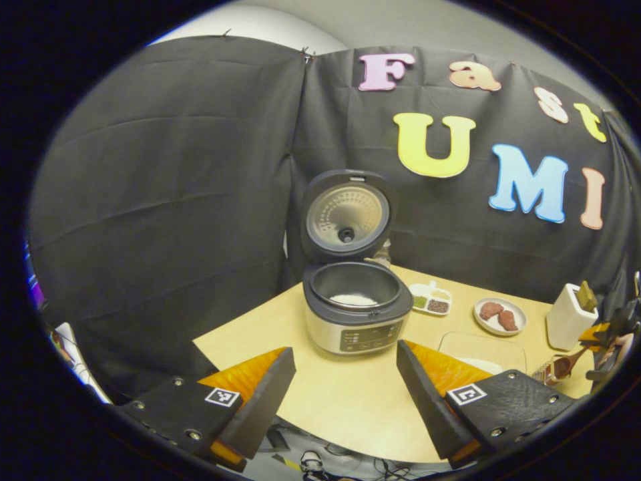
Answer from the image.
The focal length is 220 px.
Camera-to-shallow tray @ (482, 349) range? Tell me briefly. Its depth is about 391 mm.
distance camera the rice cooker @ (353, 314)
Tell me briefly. Roughly 395 mm from the viewpoint.
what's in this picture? A fisheye view of two black and orange gripper fingers in front of a light wooden table with an open rice cooker and small dishes of food, with colourful letters on a black curtain behind.
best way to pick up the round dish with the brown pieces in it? grip the rim, keep it level
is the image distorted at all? Yes, it has strong fisheye distortion with black corners around the round view.
